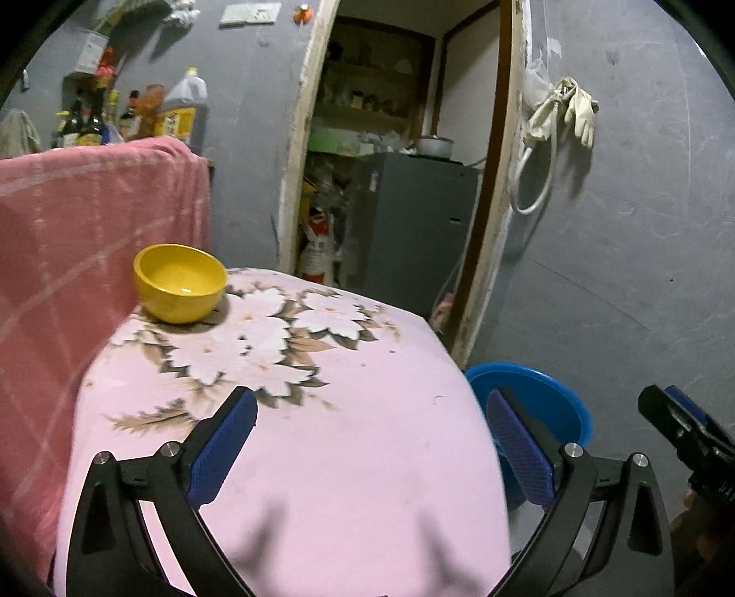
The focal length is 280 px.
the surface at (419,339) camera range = 0.43 metres
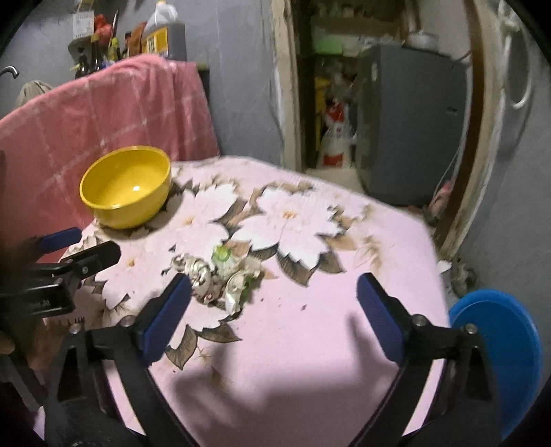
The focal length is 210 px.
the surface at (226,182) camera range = 0.28 metres
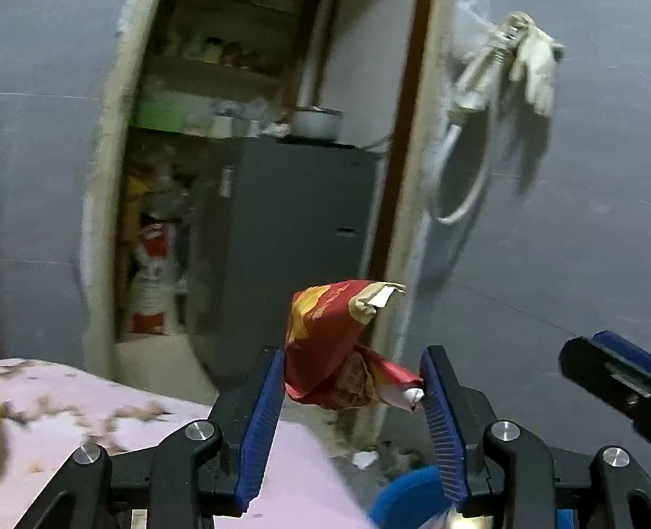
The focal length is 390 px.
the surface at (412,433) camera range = 1.06 metres
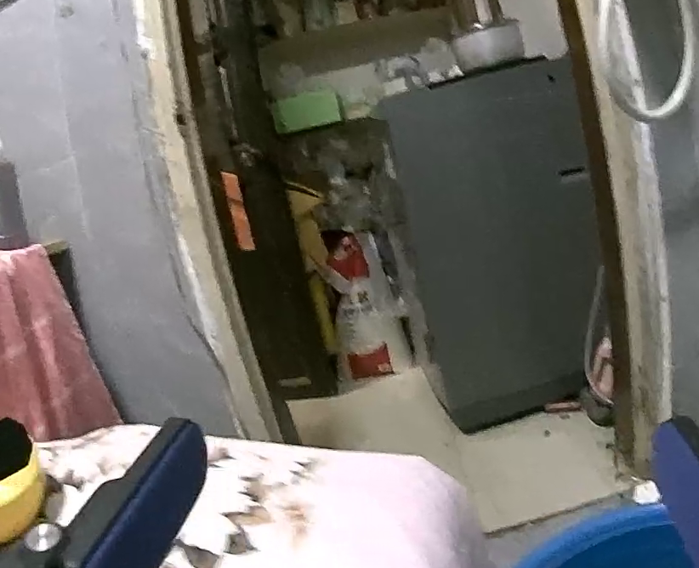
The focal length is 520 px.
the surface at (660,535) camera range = 0.35 metres
